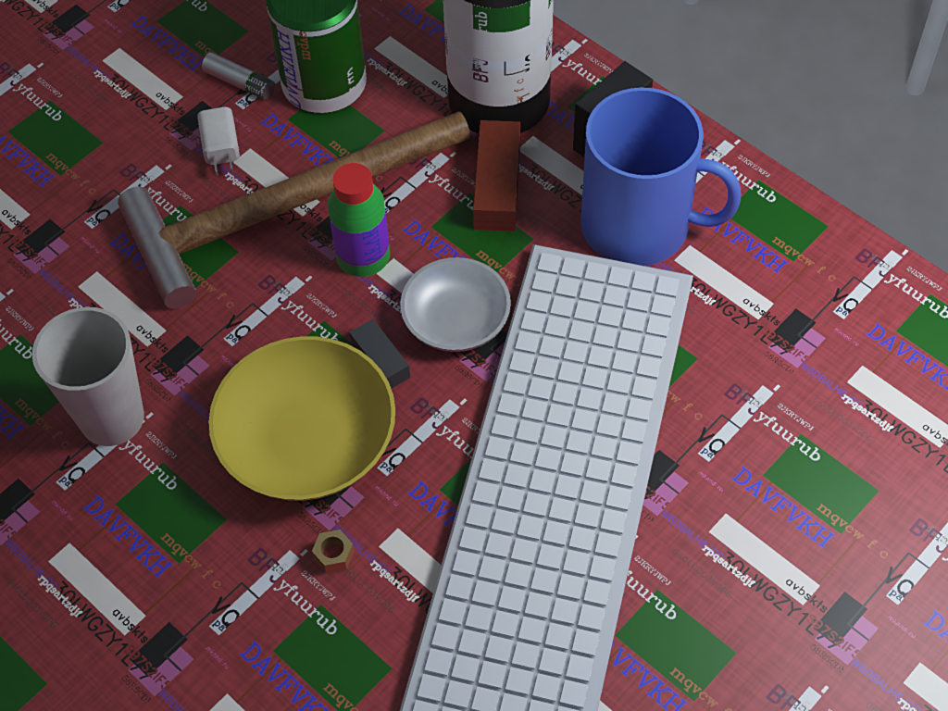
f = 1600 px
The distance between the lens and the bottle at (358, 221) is 4.0 ft.
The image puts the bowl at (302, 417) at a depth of 4.0 ft.
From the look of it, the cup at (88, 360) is 3.9 ft from the camera.
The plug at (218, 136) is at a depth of 4.4 ft.
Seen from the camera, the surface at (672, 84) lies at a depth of 8.0 ft.
